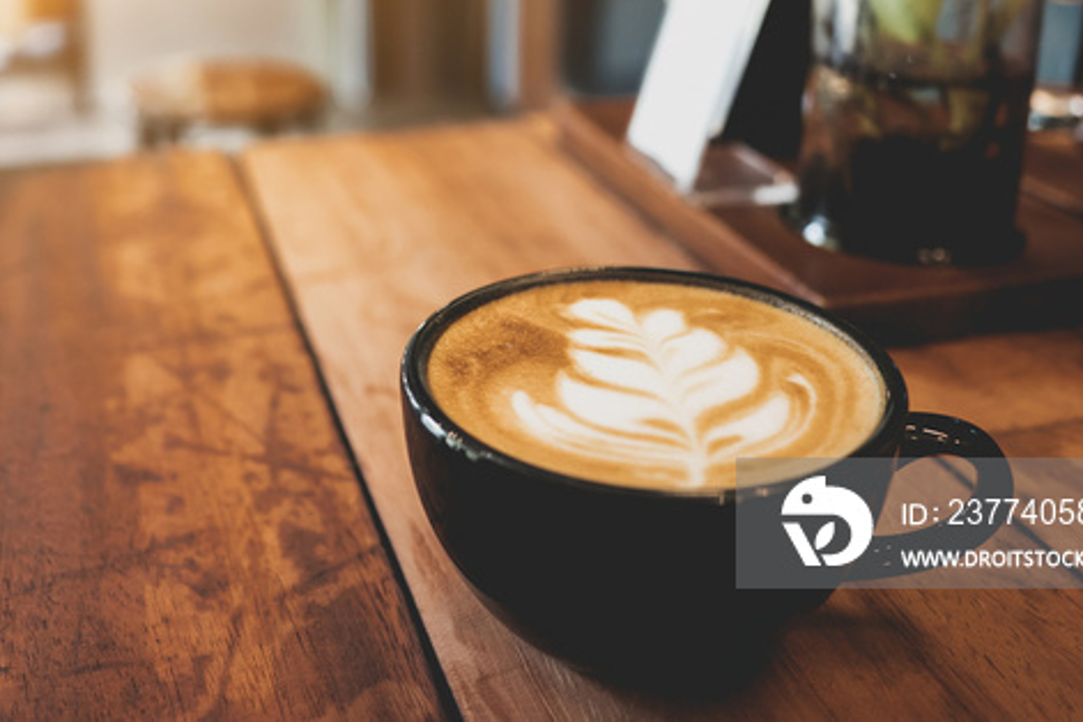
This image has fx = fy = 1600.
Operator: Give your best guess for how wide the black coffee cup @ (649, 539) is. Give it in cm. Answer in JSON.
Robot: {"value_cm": 8.8}
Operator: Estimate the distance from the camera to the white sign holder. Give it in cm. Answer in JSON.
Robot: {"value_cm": 58.3}
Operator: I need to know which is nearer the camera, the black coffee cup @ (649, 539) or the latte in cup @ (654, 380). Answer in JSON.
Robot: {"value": "black coffee cup"}
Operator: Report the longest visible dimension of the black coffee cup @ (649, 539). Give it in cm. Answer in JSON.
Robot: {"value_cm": 12.4}
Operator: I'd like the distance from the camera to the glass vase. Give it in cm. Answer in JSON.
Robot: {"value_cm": 50.9}
